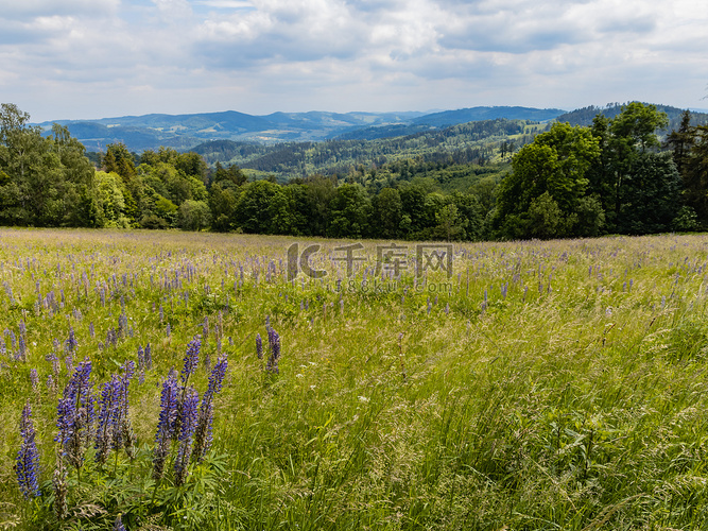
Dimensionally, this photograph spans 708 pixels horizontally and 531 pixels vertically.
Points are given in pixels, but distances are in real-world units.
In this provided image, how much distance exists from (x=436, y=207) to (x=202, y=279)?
72.3m

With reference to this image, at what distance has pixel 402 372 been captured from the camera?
374 cm

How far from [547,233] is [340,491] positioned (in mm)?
41269

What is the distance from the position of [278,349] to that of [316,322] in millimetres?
2075

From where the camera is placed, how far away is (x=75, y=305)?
259 inches

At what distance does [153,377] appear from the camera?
395cm

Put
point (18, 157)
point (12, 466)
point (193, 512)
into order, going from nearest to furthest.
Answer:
1. point (193, 512)
2. point (12, 466)
3. point (18, 157)

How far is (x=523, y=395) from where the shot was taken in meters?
3.00

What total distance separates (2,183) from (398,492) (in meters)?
71.4

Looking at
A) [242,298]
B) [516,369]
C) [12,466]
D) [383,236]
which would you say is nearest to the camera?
[12,466]

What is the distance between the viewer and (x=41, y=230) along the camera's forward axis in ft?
103

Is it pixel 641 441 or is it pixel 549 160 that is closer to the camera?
pixel 641 441

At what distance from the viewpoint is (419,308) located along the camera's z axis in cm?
690

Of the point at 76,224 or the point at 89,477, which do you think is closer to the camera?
the point at 89,477

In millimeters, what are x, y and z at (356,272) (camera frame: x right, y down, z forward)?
(72, 186, 9496)

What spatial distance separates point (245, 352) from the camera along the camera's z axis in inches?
200

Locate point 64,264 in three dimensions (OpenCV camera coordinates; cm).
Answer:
(-785, -1, 1007)

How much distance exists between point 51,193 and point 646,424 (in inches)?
2671

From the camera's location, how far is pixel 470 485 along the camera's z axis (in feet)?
8.12

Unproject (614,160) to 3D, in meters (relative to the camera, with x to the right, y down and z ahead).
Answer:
(30.61, -12.27, 41.04)

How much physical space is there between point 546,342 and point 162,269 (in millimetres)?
9355

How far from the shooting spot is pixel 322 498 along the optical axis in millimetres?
2208

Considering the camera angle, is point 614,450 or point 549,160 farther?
point 549,160
